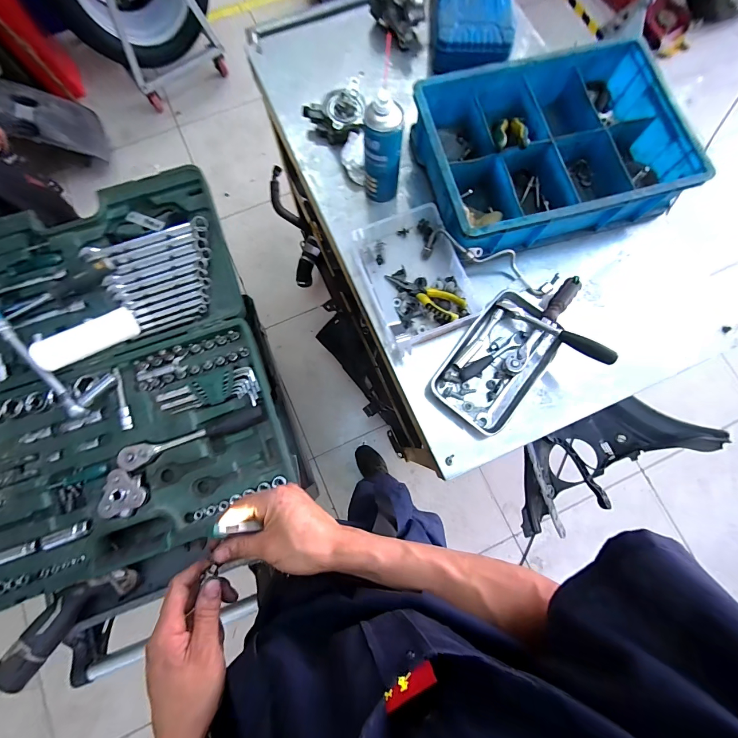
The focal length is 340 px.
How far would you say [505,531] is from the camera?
1.345 meters

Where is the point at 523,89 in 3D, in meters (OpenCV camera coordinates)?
(0.279, -0.504, 0.621)

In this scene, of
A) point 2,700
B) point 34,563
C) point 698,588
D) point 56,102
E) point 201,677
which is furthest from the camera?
point 56,102

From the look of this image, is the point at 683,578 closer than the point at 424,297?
Yes

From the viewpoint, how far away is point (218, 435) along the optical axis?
57.9 cm

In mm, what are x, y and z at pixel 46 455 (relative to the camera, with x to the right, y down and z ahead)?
(-521, 141, 552)

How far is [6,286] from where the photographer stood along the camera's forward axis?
1.967 ft

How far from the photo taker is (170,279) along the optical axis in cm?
62.9

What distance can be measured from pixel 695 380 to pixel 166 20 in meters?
2.663

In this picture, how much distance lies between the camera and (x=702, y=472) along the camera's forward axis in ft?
4.751

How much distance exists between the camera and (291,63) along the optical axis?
28.61 inches

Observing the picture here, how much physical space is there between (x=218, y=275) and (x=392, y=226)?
0.332 meters

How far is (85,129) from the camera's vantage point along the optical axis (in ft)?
4.764

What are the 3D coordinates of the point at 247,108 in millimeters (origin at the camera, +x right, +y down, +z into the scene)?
(-522, -1116, 1474)

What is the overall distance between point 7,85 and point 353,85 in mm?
1480

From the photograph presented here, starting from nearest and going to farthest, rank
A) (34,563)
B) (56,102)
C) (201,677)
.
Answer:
(201,677), (34,563), (56,102)

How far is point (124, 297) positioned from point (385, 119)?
1.749 feet

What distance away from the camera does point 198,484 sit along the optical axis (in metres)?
0.554

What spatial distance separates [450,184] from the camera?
1.807 ft

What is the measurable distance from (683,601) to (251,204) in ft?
5.675

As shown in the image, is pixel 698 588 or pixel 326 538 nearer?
pixel 698 588

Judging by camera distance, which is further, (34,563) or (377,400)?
(377,400)

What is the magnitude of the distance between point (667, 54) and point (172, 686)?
9.072 ft
